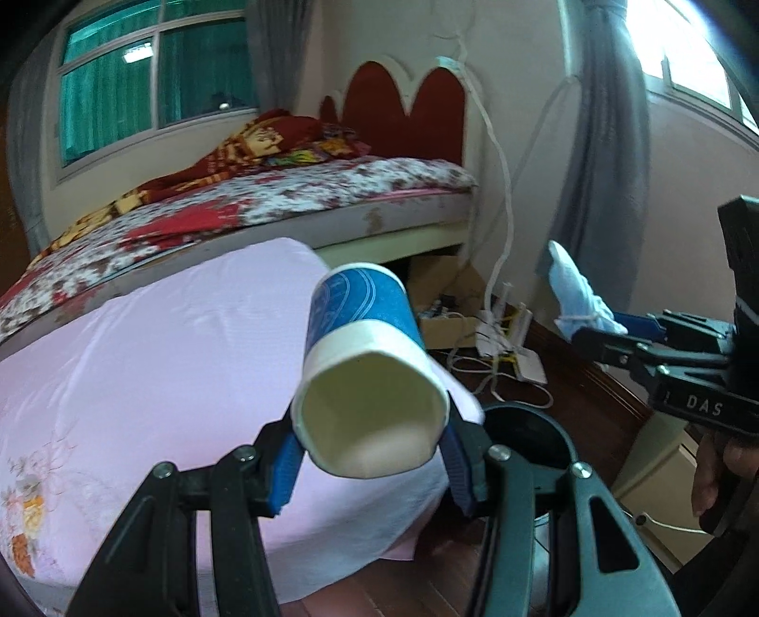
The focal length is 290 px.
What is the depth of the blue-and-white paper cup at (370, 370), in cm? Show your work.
True size ~ 4.5 cm
Endpoints: (293, 402), (424, 348)
Size in pixels = sqrt((424 - 293)**2 + (402 - 348)**2) = 142 px
Distance from the camera = focal length * true size / size in pixels = 290 * 4.5 / 142 = 9.2 cm
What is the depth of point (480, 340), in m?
0.948
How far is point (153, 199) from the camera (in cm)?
98.1
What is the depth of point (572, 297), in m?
0.143
